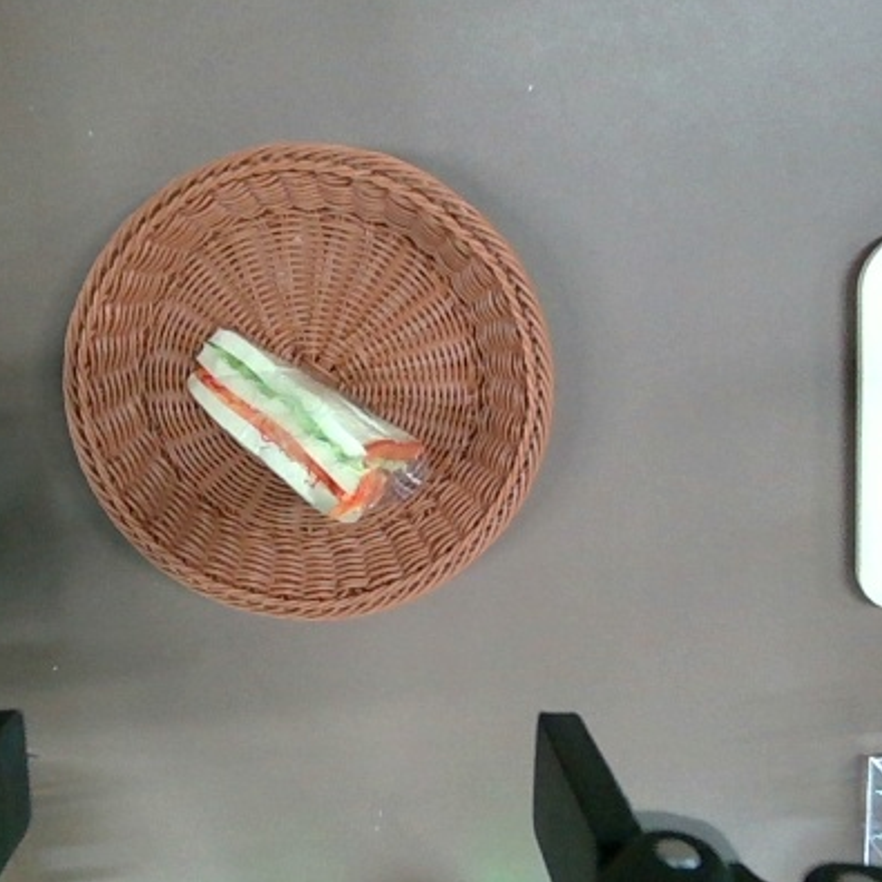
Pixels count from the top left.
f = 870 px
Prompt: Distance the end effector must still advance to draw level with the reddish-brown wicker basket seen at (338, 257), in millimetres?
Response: 393

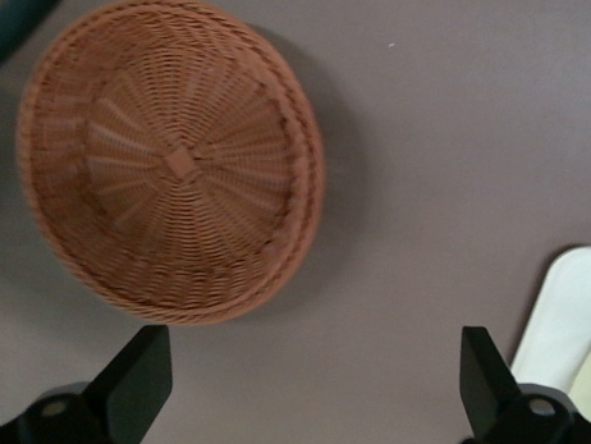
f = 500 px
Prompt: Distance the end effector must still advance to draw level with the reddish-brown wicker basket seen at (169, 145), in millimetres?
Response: 318

